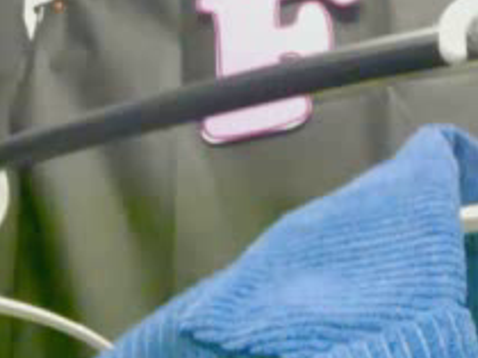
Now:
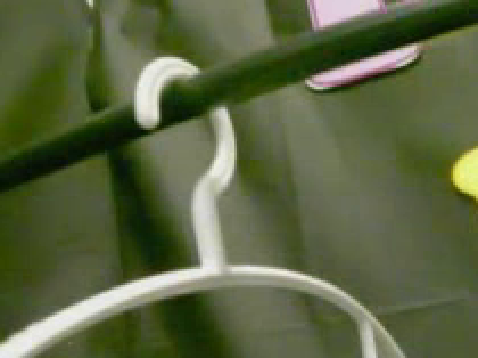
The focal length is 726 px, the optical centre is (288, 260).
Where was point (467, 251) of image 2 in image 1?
hidden
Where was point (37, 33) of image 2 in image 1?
out of view
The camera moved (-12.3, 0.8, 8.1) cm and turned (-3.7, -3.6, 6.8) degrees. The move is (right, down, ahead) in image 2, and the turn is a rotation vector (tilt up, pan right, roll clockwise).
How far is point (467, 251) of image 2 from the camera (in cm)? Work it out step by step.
In image 1: hidden, so can't triangulate
Depth ≈ 86.2 cm
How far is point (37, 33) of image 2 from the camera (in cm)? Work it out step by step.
In image 1: out of view, so can't triangulate
Depth ≈ 109.4 cm
